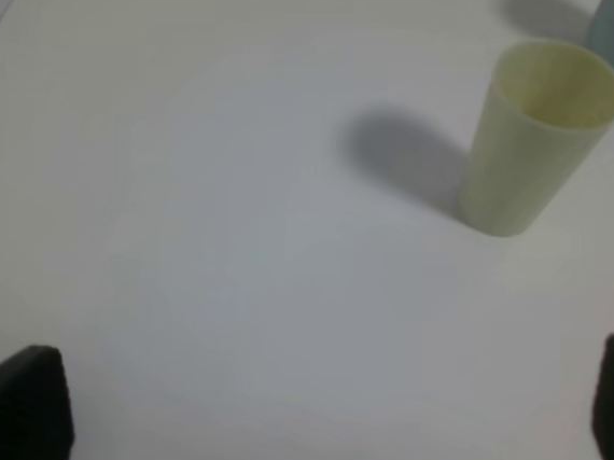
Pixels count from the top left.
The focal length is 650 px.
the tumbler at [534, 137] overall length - 0.116 metres
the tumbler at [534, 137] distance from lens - 0.308 metres
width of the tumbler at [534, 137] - 0.056 metres
